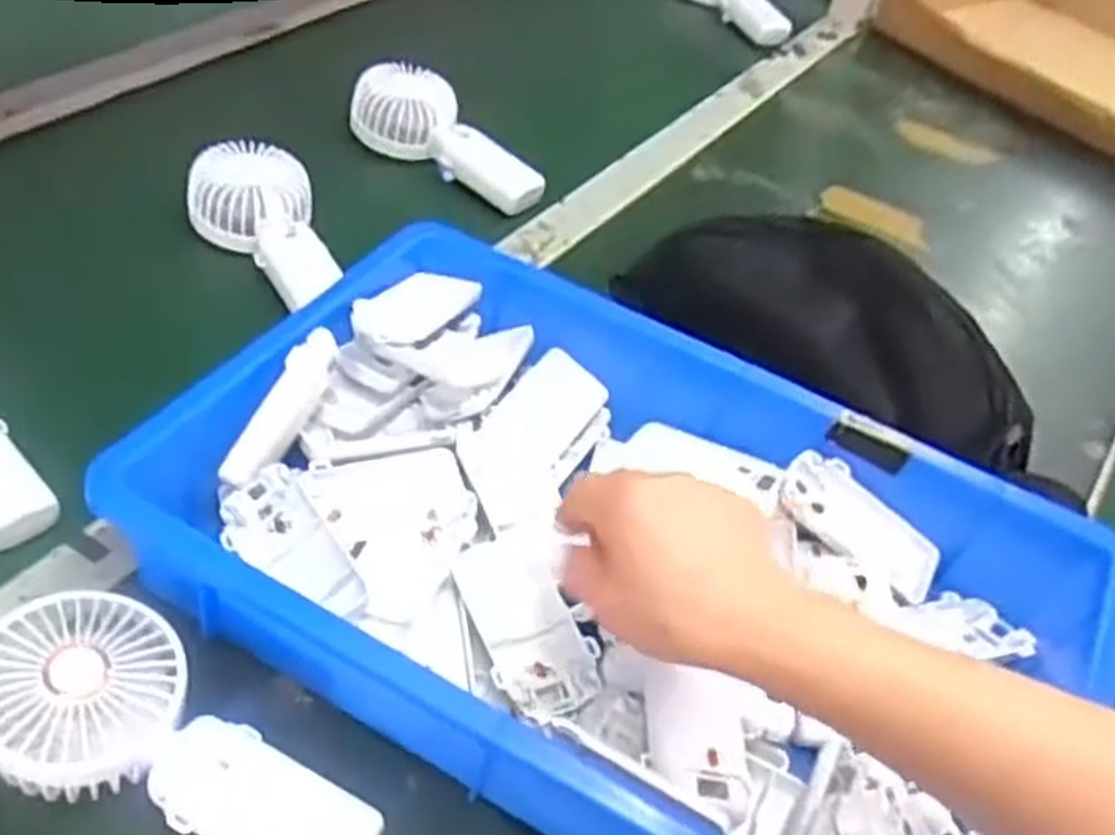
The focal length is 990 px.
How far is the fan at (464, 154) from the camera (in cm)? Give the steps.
Edge pixels: (353, 87), (545, 180)
True size ≈ 17.6 cm
Size in the image = √((545 - 353)² + (180 - 87)²) = 213 px
Depth = focal length · true size / size in the image = 990 · 17.6 / 213 = 81.8 cm
